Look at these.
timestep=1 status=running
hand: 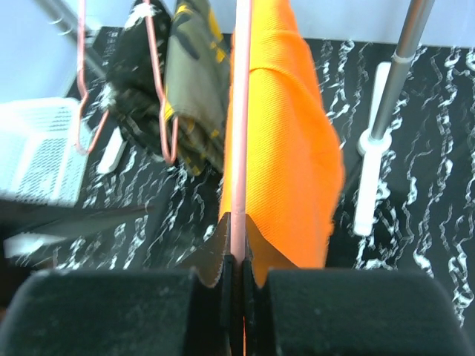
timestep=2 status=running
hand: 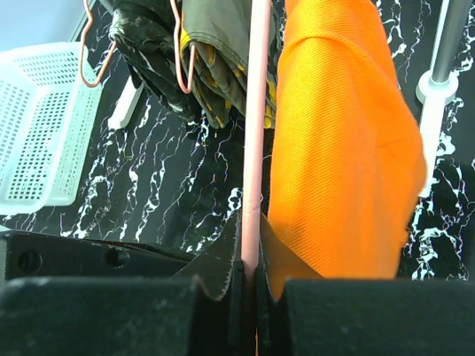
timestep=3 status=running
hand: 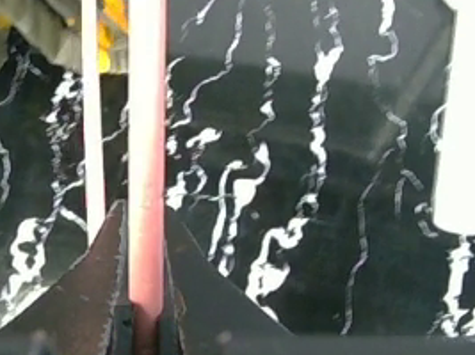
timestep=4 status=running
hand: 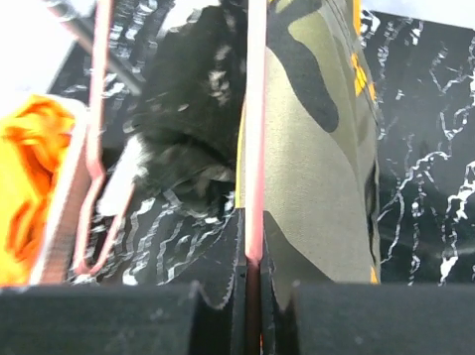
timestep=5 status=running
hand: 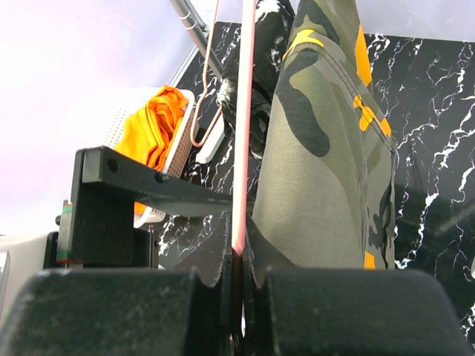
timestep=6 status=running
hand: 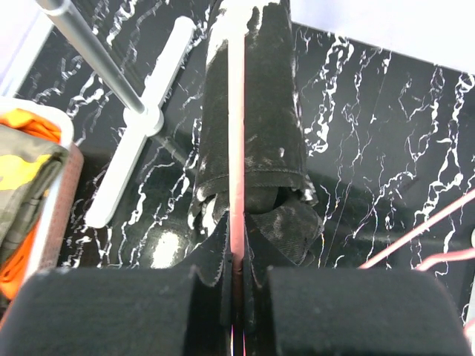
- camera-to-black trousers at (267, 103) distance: 0.180 m.
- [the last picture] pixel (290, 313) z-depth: 0.031 m.
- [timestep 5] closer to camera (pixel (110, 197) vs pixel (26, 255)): Pixel (26, 255).
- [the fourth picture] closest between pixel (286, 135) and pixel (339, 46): Pixel (286, 135).
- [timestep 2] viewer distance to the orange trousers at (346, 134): 0.179 m.
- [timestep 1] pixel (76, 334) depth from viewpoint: 0.029 m.
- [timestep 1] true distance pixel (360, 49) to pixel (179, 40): 0.442 m.
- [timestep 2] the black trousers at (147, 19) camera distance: 0.455 m.
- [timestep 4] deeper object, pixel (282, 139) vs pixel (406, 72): Pixel (406, 72).
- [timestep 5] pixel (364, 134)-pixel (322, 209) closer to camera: Pixel (322, 209).
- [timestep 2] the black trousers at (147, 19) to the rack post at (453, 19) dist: 0.379 m.
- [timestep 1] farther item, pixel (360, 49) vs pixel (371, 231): Pixel (360, 49).
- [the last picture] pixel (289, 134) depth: 0.178 m.
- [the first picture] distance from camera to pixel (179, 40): 0.444 m.
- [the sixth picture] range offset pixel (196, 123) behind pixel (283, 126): 0.306 m.
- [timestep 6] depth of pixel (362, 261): 0.433 m.
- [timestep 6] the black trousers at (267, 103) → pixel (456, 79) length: 0.477 m.
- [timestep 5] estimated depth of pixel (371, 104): 0.263 m.
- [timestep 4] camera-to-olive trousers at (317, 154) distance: 0.186 m.
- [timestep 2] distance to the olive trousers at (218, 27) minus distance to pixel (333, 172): 0.252 m.
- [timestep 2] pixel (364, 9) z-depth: 0.205 m.
